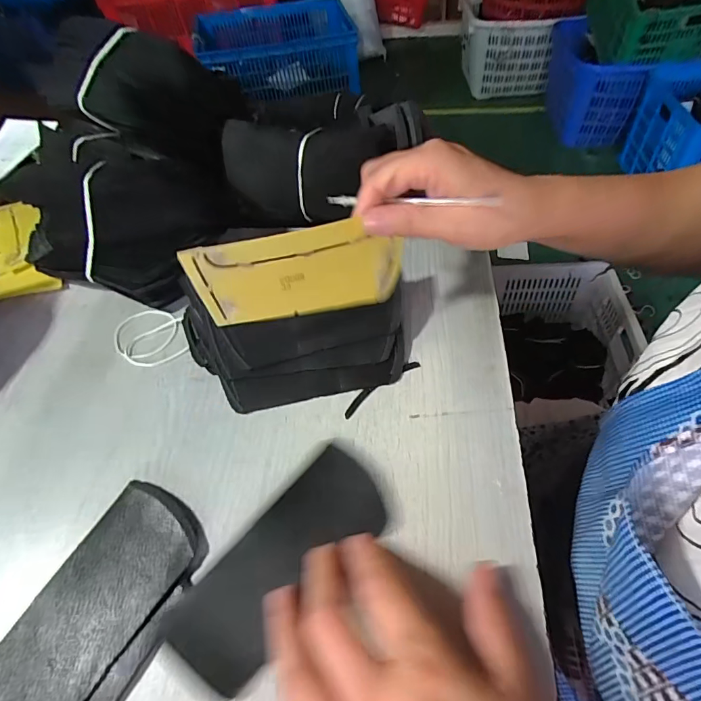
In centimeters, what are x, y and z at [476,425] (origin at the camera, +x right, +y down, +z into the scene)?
(9.2, 5.3, 29.5)

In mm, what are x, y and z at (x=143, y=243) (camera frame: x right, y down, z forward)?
(-171, -90, 376)

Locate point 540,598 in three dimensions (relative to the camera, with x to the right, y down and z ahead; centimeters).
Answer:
(10.9, 14.0, 23.2)

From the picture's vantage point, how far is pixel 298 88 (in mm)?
1897

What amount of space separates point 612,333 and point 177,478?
100.8cm

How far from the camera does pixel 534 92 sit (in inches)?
74.24

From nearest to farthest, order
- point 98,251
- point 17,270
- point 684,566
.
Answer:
point 684,566
point 98,251
point 17,270

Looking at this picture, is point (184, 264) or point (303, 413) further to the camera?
point (303, 413)

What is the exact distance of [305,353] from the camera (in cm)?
33.3

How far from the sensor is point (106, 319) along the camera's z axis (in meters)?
0.397

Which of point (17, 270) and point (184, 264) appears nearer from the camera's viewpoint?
point (184, 264)

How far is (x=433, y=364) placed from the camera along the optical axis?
33.0 centimetres

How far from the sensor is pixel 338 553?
244 mm

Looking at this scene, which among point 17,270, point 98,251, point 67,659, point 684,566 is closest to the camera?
point 684,566

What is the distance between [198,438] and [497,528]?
0.215 m

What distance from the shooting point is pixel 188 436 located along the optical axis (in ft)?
1.056

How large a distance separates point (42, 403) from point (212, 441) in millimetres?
143

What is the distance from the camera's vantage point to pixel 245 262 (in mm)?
282

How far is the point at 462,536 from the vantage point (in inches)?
10.10

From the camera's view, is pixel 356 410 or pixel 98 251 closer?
pixel 356 410

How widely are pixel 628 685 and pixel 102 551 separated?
0.297 metres

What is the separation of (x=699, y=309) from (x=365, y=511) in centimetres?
24.2

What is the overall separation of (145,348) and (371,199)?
8.93 inches
